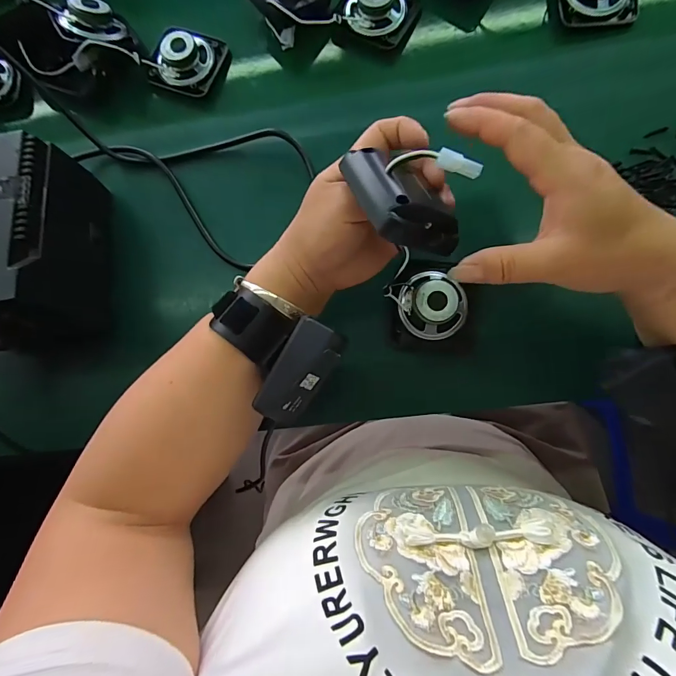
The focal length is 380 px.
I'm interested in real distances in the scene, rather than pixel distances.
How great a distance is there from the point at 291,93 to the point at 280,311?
0.26 m

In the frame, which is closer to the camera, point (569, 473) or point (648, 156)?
point (648, 156)

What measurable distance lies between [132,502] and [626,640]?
10.04 inches

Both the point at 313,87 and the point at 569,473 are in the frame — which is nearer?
the point at 313,87

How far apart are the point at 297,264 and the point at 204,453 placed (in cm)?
14.5

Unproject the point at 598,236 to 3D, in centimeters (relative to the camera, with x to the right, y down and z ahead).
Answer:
(13.3, -5.2, 19.5)

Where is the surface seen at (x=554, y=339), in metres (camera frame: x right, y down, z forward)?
(0.259, 0.002, 0.457)

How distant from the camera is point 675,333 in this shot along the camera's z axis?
21.0 cm

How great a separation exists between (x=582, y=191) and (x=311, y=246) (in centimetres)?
15.2

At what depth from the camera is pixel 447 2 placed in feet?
1.21

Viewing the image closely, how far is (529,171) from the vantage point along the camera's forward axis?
0.20 meters

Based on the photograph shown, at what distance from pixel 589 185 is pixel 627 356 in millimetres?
98

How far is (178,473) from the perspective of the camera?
251mm

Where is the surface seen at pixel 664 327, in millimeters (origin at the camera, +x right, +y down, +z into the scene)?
(182, -6, 213)

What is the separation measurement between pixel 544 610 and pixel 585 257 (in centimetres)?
17.3

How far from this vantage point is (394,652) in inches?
6.37

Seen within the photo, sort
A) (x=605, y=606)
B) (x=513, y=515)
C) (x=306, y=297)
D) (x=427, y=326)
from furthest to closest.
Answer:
(x=427, y=326) > (x=306, y=297) > (x=513, y=515) > (x=605, y=606)

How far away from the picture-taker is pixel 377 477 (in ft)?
0.99

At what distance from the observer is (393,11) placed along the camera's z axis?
352mm

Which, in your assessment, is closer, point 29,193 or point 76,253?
point 29,193

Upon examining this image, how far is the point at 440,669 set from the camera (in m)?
0.16

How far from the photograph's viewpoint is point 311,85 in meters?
0.38

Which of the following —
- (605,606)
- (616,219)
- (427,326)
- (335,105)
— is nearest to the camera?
(605,606)
